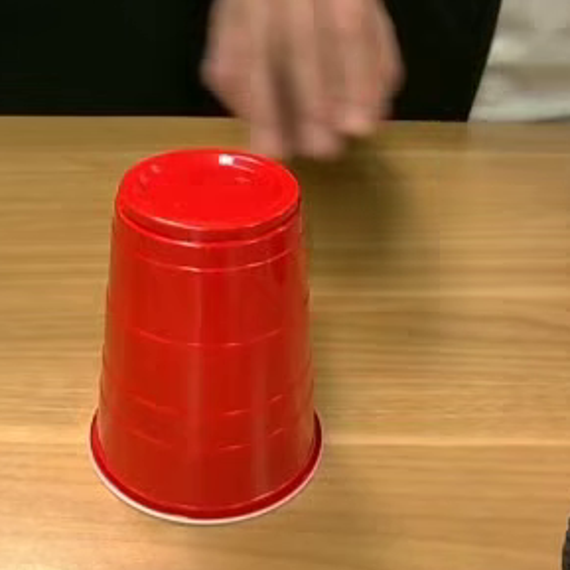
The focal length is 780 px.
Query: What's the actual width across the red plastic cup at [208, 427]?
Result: 72 mm
